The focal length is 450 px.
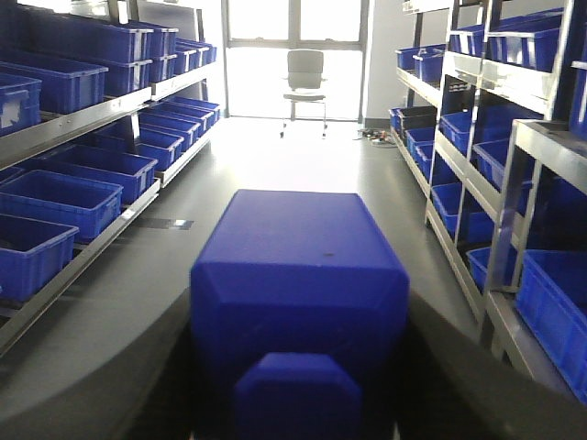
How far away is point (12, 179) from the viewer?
1.986 meters

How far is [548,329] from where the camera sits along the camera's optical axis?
1.088 metres

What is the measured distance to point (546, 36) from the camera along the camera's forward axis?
124.9 centimetres

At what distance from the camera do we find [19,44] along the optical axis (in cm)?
212.4

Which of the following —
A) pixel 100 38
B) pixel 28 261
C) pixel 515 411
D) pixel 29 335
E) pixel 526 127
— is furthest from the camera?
pixel 100 38

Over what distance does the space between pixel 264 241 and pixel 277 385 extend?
0.030 meters

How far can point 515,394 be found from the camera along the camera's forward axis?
2.68 inches

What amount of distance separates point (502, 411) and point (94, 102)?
2117mm

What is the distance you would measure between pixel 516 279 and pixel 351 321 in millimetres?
1444

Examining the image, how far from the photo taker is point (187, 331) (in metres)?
0.092

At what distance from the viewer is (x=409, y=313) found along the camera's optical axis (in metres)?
0.096

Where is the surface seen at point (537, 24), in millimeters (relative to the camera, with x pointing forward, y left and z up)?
(1572, -841, 624)

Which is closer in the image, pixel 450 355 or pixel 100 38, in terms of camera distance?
pixel 450 355

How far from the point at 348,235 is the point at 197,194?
10.223 feet

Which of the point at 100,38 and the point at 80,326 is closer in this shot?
the point at 80,326

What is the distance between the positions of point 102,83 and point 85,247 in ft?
2.311

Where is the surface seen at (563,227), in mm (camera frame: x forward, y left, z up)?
(1337, -793, -67)

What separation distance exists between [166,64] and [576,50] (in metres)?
2.330

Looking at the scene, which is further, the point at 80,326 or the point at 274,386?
the point at 80,326

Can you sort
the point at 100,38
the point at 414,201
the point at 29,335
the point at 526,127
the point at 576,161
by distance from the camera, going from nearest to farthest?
the point at 576,161
the point at 526,127
the point at 29,335
the point at 100,38
the point at 414,201

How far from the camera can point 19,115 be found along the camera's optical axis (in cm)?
143.3

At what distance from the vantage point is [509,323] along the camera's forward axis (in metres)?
1.190

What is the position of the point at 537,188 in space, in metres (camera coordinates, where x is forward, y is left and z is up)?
(1.261, -0.674, 0.046)
